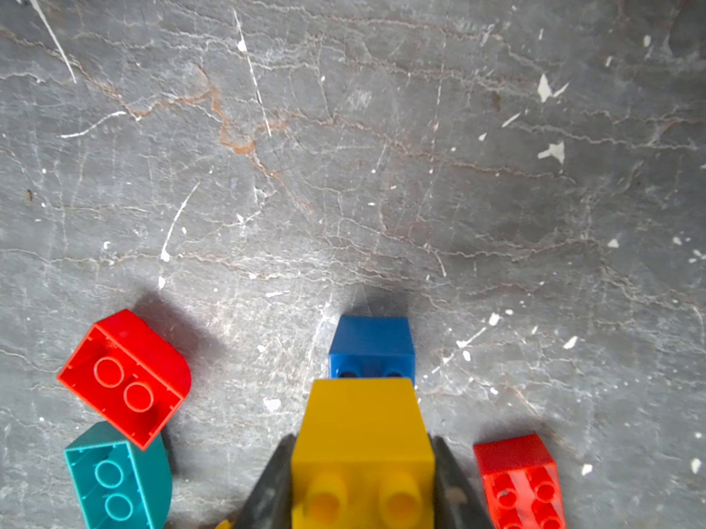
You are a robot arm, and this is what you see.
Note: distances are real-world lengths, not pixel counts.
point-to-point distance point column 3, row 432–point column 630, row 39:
341 millimeters
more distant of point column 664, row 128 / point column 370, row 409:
point column 664, row 128
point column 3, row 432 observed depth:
194 millimeters
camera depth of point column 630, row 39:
132 millimeters
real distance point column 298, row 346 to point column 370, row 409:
84 millimeters
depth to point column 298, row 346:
170 millimeters
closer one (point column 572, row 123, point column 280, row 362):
point column 572, row 123
